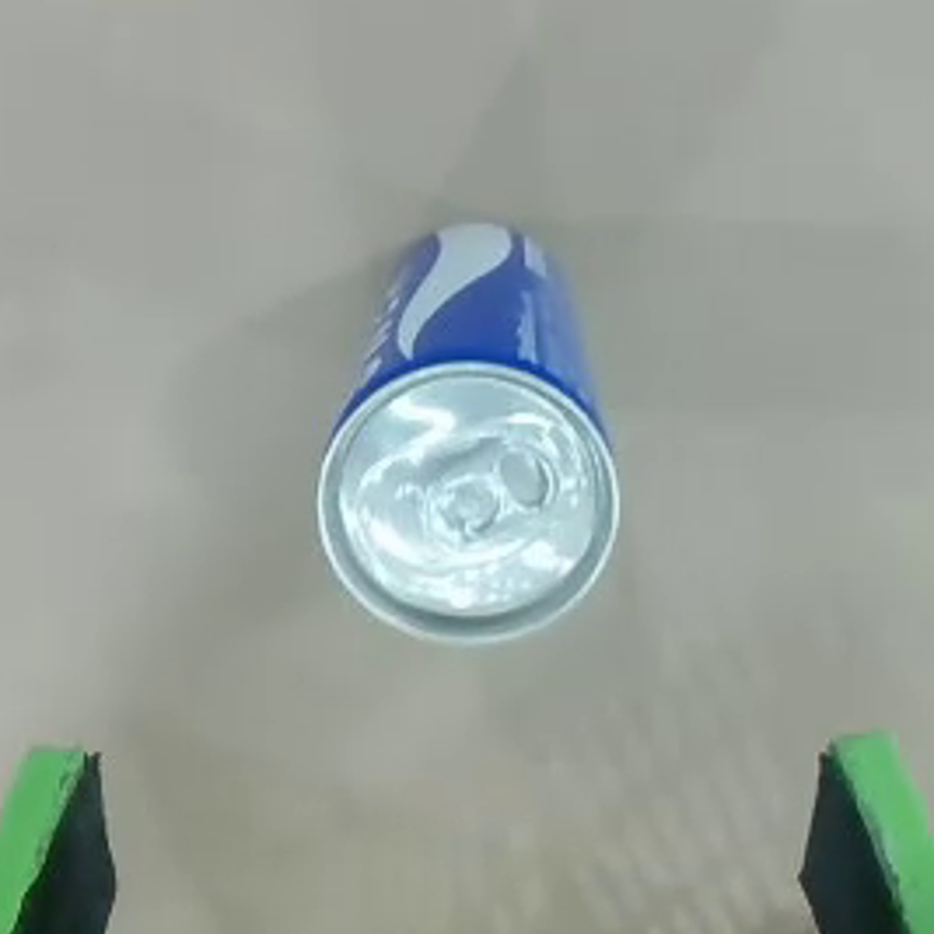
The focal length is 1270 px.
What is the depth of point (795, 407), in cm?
33.7
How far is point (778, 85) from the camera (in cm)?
31.0
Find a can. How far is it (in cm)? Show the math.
Position in the image: (463, 467)
Edge pixels: (334, 433), (603, 433)
Apparent size = 603 - 334 = 269 px
Actual size ≈ 4.6 cm
Depth = focal length · actual size / apparent size = 1270 · 4.6 / 269 = 21.7 cm
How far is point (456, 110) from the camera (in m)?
0.32
